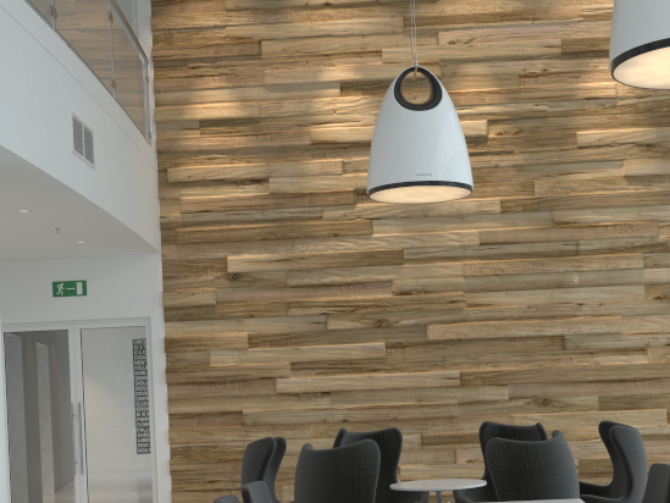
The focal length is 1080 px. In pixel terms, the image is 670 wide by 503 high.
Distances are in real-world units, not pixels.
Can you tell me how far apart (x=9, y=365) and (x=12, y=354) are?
5.1 inches

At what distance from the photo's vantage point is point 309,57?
1226 centimetres

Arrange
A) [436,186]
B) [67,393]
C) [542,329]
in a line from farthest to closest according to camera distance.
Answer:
[67,393] > [542,329] > [436,186]

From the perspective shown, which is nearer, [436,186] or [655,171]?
[436,186]

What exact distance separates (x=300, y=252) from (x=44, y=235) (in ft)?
8.94

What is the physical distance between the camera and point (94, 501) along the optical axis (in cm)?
1213

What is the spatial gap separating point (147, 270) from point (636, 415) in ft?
18.3

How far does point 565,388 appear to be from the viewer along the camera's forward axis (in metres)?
11.5

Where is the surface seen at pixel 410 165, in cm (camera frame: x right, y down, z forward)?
(60, -67, 863)

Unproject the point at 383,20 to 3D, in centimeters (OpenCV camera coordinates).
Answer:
(55, -250, 1220)

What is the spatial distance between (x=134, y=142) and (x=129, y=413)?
123 inches

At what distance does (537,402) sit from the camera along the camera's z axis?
11.5 meters

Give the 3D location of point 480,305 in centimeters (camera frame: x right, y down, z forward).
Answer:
(158, 58, 1171)

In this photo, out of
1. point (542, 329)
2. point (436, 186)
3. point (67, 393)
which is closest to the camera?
point (436, 186)

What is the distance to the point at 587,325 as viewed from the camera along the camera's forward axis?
11485 millimetres

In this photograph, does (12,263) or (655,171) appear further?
(12,263)

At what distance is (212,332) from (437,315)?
248cm

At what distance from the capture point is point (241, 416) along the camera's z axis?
11.9 metres

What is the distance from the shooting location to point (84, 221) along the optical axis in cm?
997

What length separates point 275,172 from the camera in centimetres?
1213

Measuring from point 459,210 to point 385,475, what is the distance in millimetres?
3206

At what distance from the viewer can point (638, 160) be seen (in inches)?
458

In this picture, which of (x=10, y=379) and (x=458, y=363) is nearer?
(x=458, y=363)
